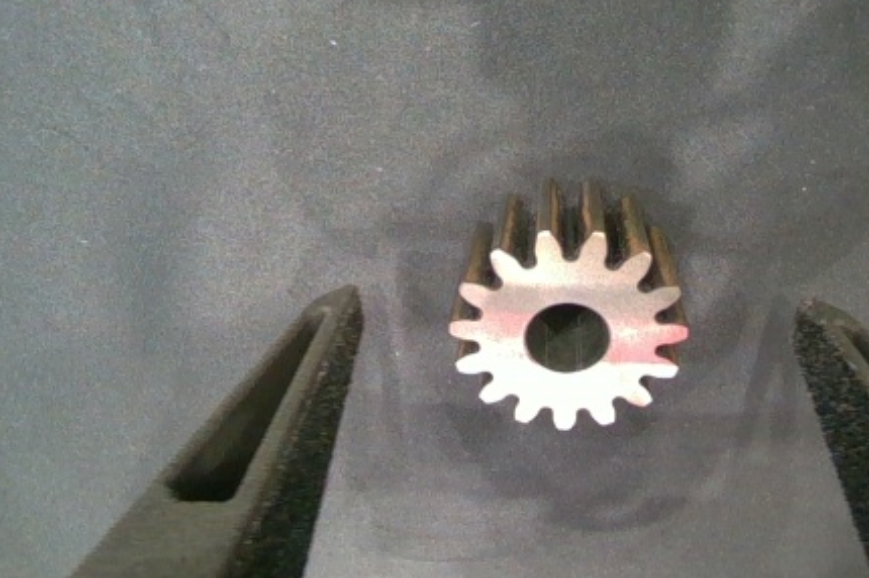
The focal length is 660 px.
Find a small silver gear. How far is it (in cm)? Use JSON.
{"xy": [570, 326], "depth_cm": 12.4}
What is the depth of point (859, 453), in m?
0.101
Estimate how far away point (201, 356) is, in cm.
15.1
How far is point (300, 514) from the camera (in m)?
0.090
